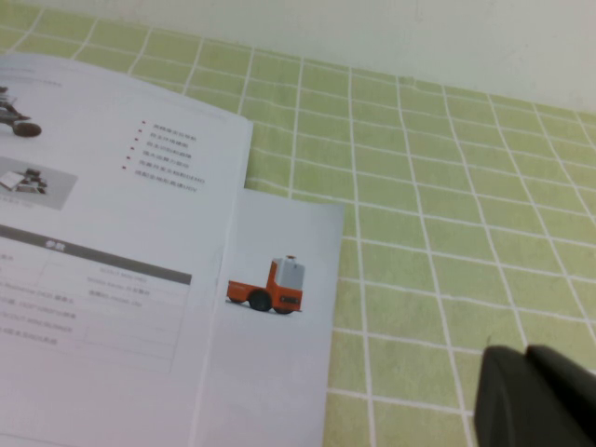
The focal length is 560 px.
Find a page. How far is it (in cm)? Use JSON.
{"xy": [264, 388], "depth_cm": 27.1}
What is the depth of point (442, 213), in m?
0.405
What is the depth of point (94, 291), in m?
0.283
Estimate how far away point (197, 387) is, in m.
0.263
